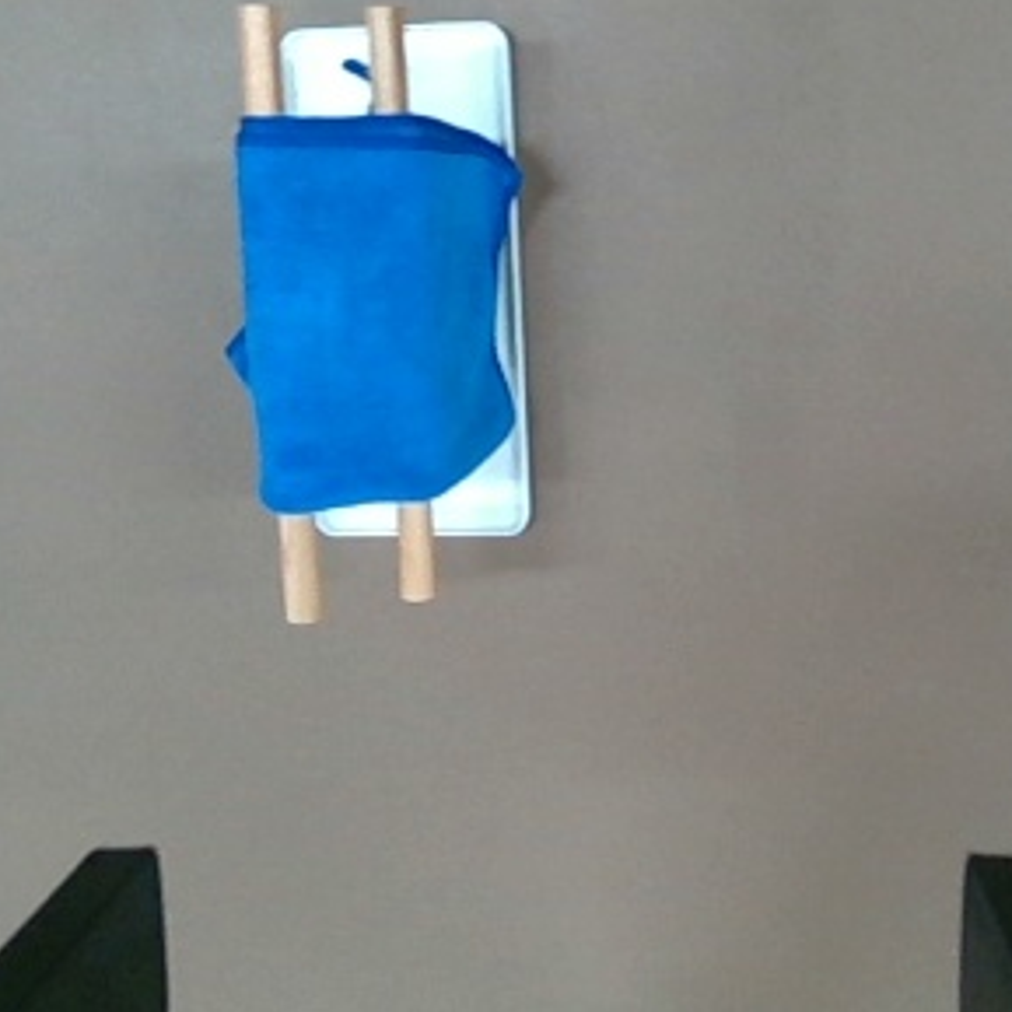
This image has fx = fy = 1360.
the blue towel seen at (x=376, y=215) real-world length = 0.151m
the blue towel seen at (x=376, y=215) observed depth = 0.522m
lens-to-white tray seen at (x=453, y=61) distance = 0.617m
